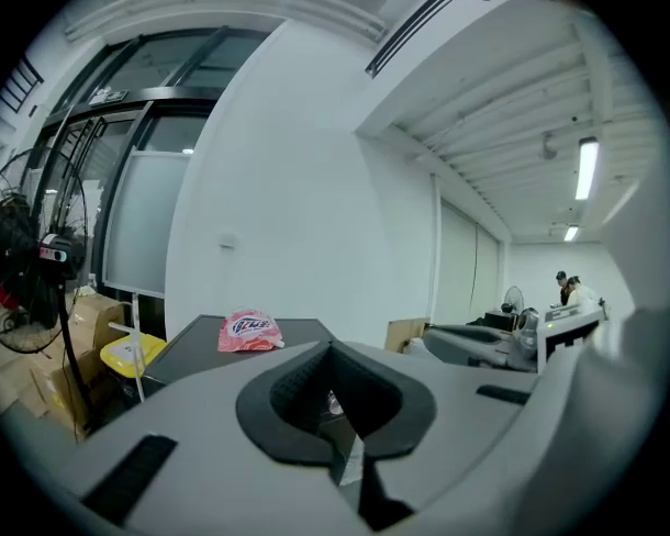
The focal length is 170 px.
How much distance separates the camera from the surface at (481, 245) in centimetres? Roughly is fine. Reply in plain English.
=> From the lens, the surface at (481, 245) is about 266 cm away.
Depth reading at the surface at (414, 254) in centimetres? Roughly is fine. Reply in plain English.
=> The depth of the surface at (414, 254) is 156 cm.
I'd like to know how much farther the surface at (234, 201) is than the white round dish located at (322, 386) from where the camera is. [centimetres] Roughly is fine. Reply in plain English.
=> I'd need a view that shows the white round dish, and this one doesn't.
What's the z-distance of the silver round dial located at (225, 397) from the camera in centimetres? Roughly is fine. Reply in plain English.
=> I can't find the silver round dial in this picture.
